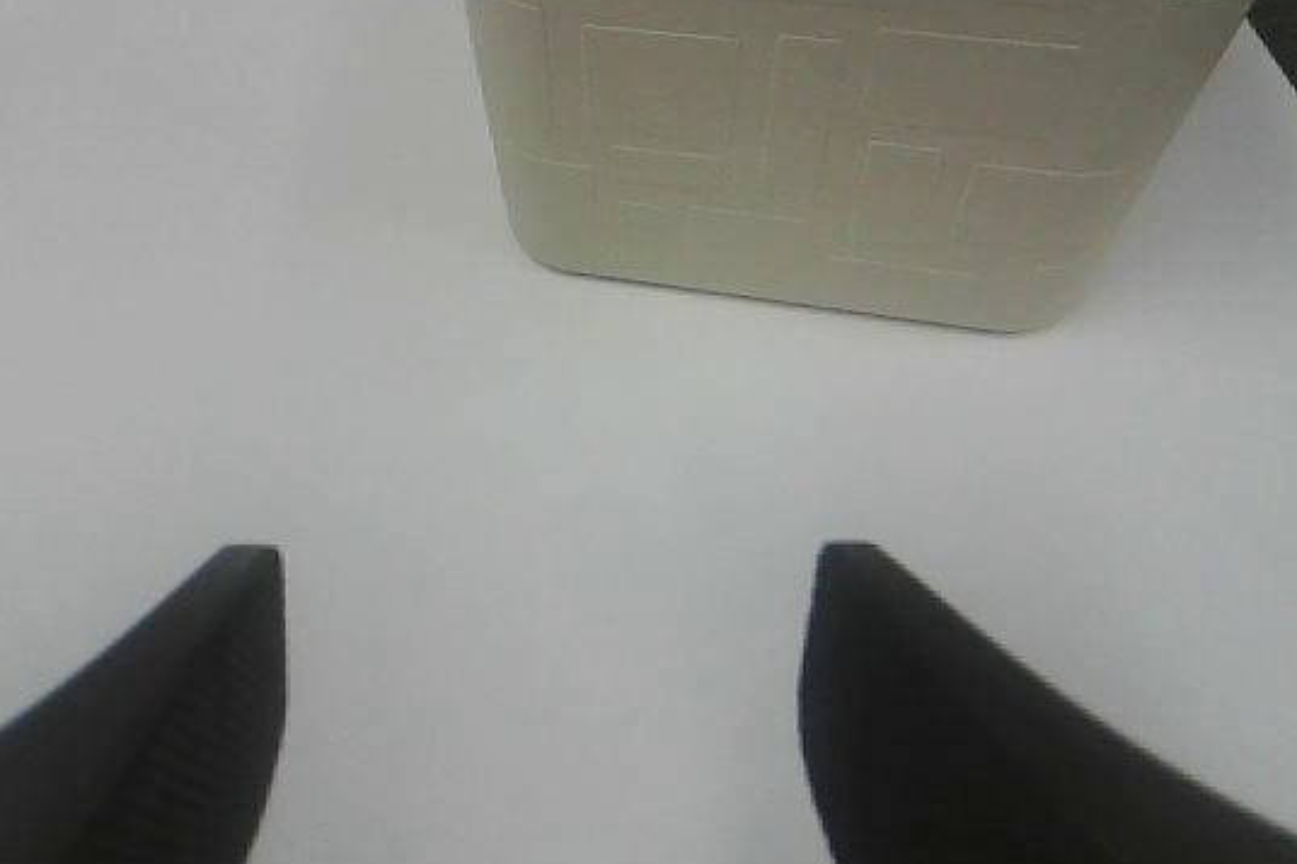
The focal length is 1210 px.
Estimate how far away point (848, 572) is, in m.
0.109
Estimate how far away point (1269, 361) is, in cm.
43.4
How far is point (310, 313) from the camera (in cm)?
46.6
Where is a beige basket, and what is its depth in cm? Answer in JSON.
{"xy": [833, 68], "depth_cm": 35.2}
